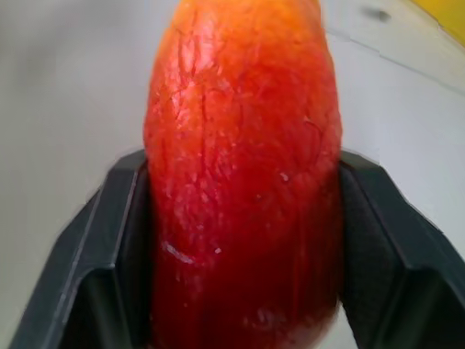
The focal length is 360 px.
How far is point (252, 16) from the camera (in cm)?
7.4
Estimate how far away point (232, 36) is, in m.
0.07
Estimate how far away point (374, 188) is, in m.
0.07
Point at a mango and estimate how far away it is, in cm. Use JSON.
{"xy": [243, 149], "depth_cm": 6.4}
